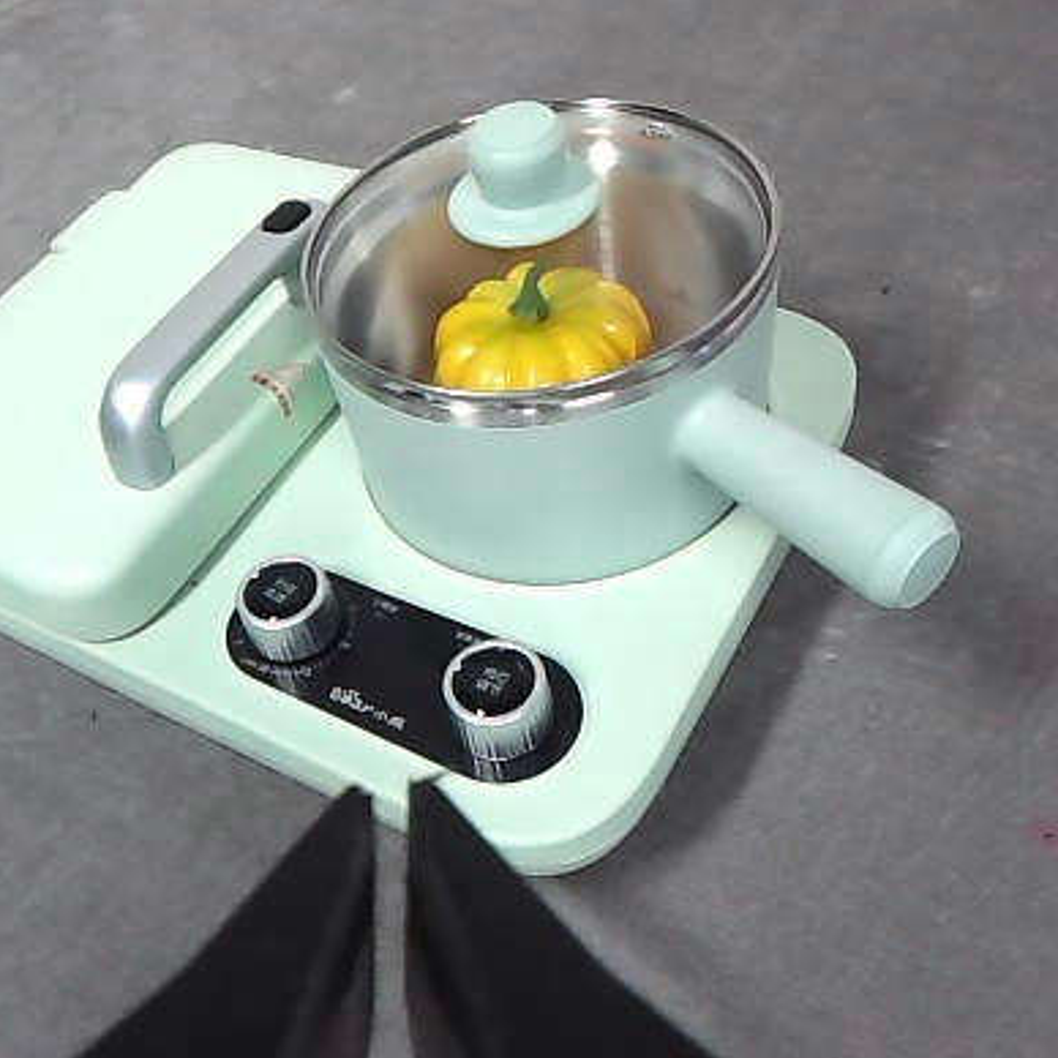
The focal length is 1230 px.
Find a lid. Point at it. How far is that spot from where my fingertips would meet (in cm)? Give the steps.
Where the fingertips would meet: at (394, 826), depth ≈ 12.3 cm
Lid: at (644, 194), depth ≈ 43.2 cm
Forward = object depth − fingertip depth = 43.2 − 12.3 = 30.9 cm
Right of the fingertips ≈ 9.0 cm
Down from the fingertips ≈ -14.8 cm
Total distance = √(forward² + right² + down²) = √(30.9² + 9.0² + (-14.8)²) = 35.4 cm
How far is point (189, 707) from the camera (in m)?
0.43
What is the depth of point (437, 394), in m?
0.37
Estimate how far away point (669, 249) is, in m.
0.43
